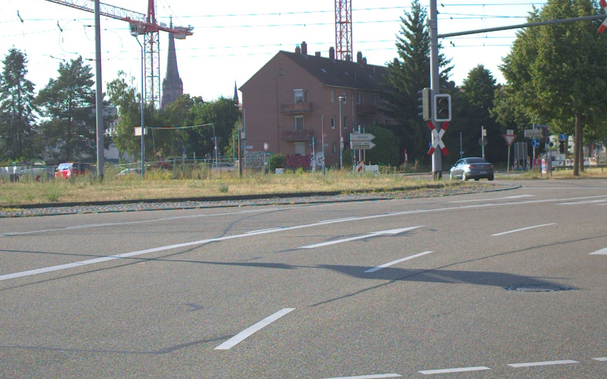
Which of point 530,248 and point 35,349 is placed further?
point 530,248

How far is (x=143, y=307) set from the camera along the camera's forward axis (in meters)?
13.1

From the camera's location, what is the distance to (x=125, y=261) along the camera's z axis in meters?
18.3

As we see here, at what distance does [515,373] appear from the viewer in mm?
9152

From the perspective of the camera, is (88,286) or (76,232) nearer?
(88,286)

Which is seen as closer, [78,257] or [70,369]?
[70,369]

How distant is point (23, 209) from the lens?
30.6 m

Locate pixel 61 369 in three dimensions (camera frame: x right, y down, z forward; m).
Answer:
(-1.69, 1.25, 9.34)

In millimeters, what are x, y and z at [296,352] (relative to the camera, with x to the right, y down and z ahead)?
(-51, 1227, 10165)

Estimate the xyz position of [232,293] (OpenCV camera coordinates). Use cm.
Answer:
(-76, 110, 1427)

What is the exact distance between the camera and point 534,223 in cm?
2460

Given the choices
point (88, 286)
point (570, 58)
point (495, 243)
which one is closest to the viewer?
point (88, 286)

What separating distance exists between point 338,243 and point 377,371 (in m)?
11.6

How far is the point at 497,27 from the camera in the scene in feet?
158

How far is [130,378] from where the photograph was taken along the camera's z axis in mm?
9031

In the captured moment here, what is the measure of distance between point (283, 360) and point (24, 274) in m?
7.28

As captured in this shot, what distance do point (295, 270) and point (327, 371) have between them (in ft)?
24.7

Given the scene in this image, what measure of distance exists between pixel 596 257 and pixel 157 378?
10357 mm

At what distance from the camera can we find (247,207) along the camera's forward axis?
1229 inches

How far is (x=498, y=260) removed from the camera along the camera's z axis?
17.9 meters

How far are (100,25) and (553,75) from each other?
28646 mm

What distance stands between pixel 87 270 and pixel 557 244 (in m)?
7.28

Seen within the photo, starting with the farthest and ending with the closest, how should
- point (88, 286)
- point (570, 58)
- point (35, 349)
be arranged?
point (570, 58) > point (88, 286) > point (35, 349)
